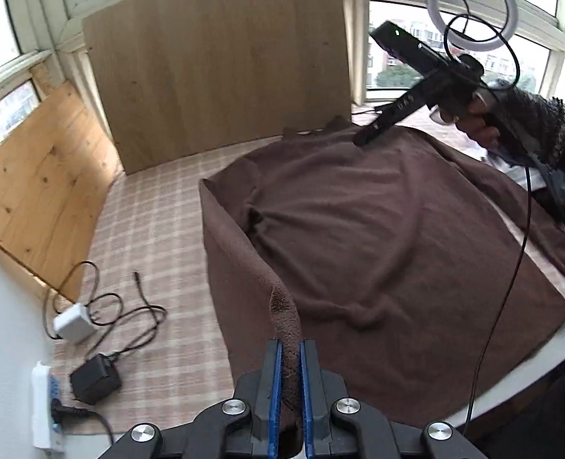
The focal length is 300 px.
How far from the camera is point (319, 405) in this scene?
0.245 feet

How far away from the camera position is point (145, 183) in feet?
1.87

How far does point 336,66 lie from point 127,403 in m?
0.73

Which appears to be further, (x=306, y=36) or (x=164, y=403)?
(x=306, y=36)

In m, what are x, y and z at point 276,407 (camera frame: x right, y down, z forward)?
(-0.002, 0.052, 0.076)

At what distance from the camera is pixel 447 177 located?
1.622 feet

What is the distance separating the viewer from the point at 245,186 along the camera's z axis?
1.678 ft

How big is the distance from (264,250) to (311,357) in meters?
0.32

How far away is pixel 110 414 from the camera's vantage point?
0.894 ft

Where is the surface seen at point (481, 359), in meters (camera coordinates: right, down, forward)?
(0.244, 0.150, 0.274)

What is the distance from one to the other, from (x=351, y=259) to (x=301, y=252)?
69mm

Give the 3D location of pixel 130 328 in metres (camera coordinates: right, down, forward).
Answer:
(-0.213, 0.131, 0.356)

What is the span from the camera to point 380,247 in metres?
0.41

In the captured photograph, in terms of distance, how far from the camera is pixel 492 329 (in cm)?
29.7

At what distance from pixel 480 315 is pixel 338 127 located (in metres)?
0.49

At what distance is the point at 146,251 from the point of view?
0.44 metres

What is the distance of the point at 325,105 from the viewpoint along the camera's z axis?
652 mm

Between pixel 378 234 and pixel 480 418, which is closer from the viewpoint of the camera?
pixel 480 418

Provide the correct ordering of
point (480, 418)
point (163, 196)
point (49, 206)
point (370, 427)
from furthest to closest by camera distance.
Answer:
point (163, 196) > point (49, 206) > point (480, 418) > point (370, 427)

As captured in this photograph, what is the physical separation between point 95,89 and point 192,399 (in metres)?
0.63

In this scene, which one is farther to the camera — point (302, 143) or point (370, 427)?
point (302, 143)

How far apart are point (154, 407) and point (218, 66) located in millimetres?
612

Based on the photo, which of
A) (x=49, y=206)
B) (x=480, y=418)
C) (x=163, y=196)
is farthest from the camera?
(x=163, y=196)
